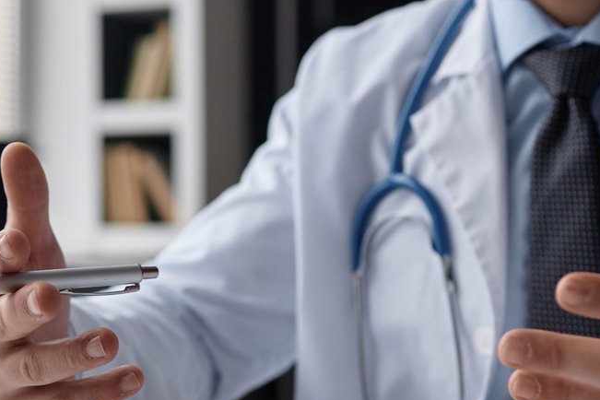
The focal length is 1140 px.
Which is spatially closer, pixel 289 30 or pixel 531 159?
pixel 531 159

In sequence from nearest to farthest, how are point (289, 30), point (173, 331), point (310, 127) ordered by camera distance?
1. point (173, 331)
2. point (310, 127)
3. point (289, 30)

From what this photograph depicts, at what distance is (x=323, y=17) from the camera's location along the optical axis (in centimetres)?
393

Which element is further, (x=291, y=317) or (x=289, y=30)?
(x=289, y=30)

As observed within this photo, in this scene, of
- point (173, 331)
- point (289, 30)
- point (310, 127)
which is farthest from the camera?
point (289, 30)

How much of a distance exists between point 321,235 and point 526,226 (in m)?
0.23

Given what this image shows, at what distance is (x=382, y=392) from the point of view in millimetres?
1278

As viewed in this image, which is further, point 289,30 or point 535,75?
point 289,30

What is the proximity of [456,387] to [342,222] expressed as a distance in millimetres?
229

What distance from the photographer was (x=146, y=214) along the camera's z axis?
3.33 m

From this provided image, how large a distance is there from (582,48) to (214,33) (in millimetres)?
2243

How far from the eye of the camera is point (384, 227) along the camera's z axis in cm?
128

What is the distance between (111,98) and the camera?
3414 mm

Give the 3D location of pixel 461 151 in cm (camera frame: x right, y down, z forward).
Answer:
(17, -5, 126)

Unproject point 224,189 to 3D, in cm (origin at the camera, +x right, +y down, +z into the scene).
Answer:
(-23, -3, 350)

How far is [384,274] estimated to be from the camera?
4.21 ft

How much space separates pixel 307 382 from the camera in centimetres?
129

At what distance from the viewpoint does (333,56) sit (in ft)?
4.73

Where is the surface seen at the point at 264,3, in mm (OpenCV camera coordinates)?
(-126, -671, 3981)

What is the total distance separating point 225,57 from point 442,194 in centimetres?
232

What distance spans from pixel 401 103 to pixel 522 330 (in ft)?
2.62

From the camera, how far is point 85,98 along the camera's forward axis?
3407 mm

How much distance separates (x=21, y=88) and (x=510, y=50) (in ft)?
7.90
